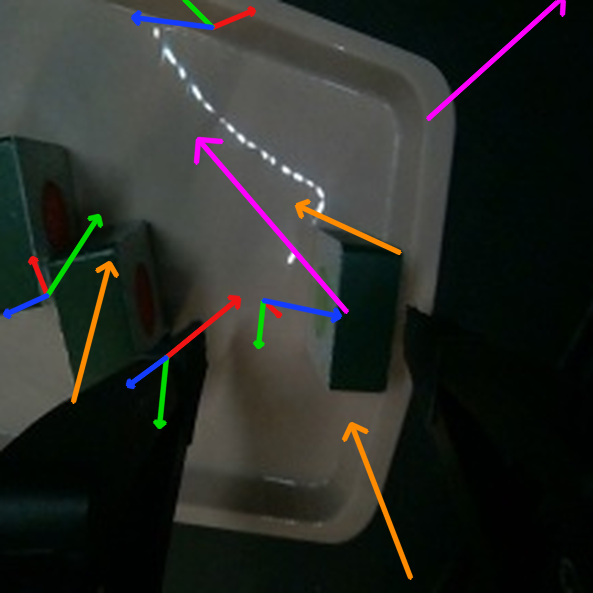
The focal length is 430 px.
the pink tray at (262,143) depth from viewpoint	15.8 centimetres
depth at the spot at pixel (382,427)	17.1 centimetres
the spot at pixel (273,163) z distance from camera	16.0 centimetres
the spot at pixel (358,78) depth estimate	15.8 centimetres
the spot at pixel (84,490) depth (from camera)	7.0 centimetres
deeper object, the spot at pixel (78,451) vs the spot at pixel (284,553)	The spot at pixel (284,553)
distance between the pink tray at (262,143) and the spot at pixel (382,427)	9.4 centimetres
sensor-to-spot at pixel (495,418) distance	9.6 centimetres
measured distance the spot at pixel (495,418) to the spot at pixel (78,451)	8.5 centimetres
